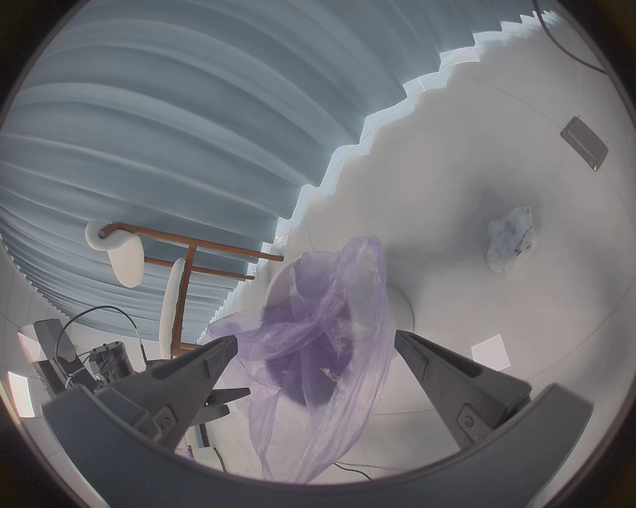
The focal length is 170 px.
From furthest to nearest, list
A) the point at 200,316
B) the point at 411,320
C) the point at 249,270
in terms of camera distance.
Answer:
the point at 200,316, the point at 249,270, the point at 411,320

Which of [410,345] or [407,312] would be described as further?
[407,312]

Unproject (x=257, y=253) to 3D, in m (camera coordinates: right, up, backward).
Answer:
(-0.249, 0.001, -0.691)

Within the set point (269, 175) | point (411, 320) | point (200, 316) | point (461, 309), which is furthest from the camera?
point (200, 316)

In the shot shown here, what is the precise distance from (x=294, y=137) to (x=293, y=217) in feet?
1.14

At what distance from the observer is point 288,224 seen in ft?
2.60

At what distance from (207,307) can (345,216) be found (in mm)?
1464

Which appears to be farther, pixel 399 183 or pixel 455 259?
pixel 399 183

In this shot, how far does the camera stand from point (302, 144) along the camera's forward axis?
0.54m

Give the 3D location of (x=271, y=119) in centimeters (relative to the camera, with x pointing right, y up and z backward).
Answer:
(-14.4, 42.6, -44.8)

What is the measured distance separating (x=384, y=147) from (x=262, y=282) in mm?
813

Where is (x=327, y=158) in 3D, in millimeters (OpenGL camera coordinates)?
(41, 371, -617)

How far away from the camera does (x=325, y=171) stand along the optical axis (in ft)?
2.07

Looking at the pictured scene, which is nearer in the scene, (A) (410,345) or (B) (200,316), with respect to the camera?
(A) (410,345)

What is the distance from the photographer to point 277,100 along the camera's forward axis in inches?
15.83

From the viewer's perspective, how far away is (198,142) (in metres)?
0.42

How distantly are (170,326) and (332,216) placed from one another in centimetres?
62.3

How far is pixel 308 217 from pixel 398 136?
440 mm

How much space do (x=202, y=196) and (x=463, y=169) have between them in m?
0.84

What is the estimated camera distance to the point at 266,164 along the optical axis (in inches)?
22.32

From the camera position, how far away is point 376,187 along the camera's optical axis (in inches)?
18.53

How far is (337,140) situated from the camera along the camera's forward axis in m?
0.55

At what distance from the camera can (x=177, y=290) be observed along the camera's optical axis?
17.20 inches
